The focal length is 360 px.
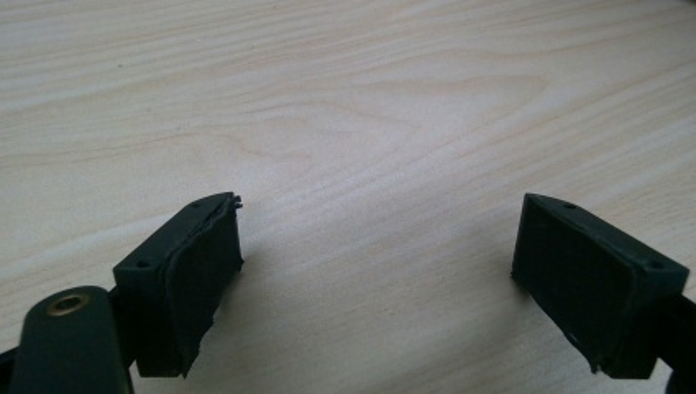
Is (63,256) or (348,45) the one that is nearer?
(63,256)

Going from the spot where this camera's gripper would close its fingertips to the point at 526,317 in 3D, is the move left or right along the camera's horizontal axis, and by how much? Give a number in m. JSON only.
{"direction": "right", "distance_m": 0.039}

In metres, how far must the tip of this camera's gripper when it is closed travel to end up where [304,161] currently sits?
0.03

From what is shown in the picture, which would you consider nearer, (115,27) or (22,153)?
(22,153)

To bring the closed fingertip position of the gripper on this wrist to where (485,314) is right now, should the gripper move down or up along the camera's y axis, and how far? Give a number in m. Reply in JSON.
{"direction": "down", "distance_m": 0.025}

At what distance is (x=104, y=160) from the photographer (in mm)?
120

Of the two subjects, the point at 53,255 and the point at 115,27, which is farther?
the point at 115,27

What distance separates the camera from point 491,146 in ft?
0.40

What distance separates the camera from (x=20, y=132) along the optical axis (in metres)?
0.13

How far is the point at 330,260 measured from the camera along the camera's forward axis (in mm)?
104

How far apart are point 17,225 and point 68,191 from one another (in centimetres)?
1.6

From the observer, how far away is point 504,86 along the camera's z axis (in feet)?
0.45

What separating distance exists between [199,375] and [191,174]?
6.1 cm

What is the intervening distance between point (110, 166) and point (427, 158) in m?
0.11

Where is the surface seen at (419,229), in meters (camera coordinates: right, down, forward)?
(0.022, 0.010, 0.109)

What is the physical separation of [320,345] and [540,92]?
12.0 centimetres

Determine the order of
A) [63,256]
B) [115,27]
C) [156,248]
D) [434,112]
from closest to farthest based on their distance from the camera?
[156,248] → [63,256] → [434,112] → [115,27]

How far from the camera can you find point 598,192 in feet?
0.38

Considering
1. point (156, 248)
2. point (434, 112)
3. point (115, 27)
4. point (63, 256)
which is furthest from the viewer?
point (115, 27)

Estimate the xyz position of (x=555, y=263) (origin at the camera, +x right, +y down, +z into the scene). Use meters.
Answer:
(0.044, 0.014, 0.076)

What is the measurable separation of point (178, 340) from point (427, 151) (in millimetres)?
92

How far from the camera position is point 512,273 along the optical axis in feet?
0.34

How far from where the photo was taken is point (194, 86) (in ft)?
0.45

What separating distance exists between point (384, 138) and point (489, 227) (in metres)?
0.04

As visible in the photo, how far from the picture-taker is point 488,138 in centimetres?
12.5

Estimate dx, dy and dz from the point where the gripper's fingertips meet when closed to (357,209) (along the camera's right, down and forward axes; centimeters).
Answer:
(-0.7, -0.4, -0.2)

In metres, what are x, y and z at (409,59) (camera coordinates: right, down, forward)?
(0.025, -0.055, 0.143)
